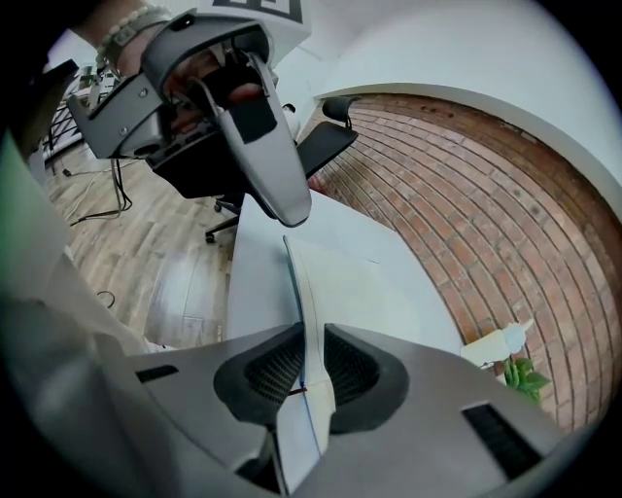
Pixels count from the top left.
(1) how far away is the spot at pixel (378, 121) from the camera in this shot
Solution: 814 mm
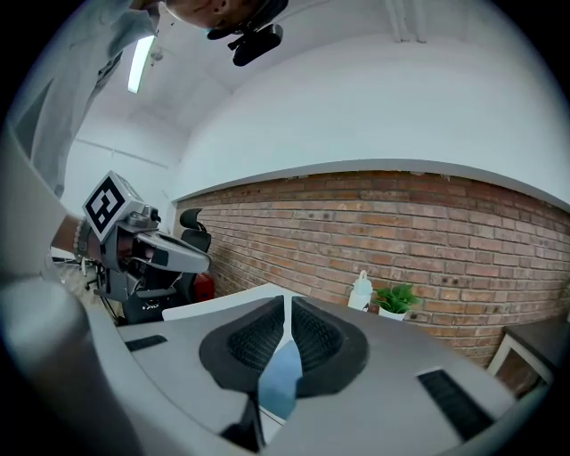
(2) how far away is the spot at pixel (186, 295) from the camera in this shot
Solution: 808 mm
